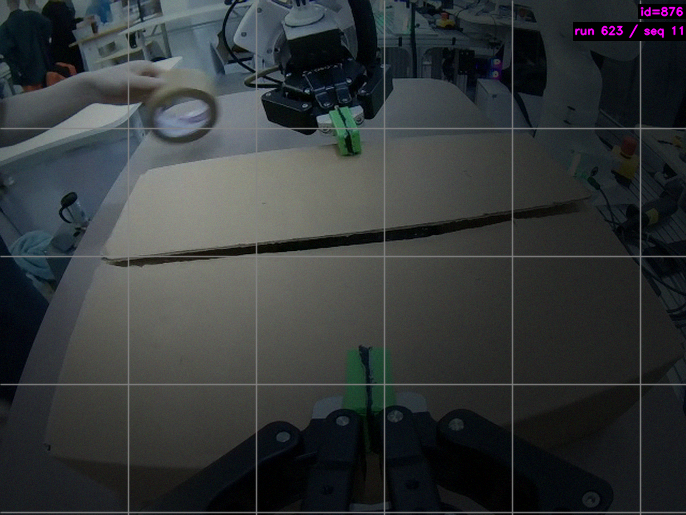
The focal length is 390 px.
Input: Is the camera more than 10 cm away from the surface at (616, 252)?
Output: Yes
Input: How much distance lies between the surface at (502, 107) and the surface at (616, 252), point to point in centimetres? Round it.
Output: They're about 186 cm apart.
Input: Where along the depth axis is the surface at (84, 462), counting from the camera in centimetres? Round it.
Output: Close to 14 cm.
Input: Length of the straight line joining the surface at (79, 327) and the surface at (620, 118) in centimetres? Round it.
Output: Roughly 400 cm.
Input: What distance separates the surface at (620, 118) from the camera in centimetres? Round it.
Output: About 276 cm.
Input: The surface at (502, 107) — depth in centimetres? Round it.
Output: The camera is 176 cm from the surface at (502, 107).
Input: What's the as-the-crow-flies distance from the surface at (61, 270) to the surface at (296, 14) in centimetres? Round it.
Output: Around 137 cm.
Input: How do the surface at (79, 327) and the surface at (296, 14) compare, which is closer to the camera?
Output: Pretty sure it's the surface at (79, 327).
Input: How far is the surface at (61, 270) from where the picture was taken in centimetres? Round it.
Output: Approximately 120 cm.
